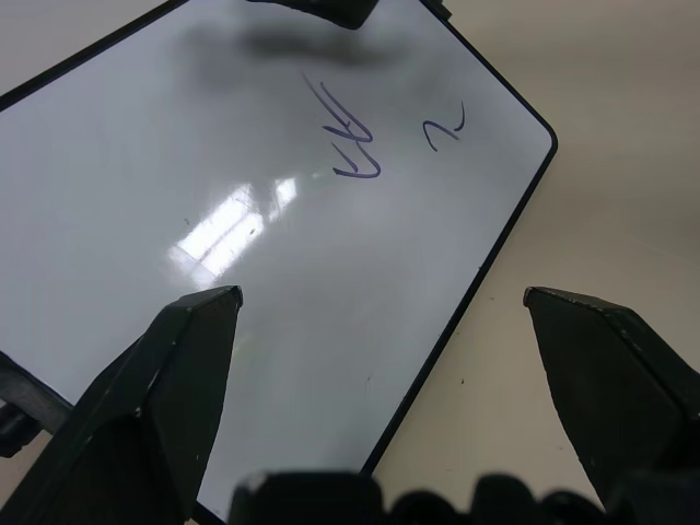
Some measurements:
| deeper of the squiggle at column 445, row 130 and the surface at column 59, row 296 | squiggle at column 445, row 130 |
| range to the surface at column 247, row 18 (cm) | 21 |
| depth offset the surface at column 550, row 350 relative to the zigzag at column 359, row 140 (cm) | -12 |
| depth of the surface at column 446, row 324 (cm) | 20 |
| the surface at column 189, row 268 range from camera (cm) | 16 |
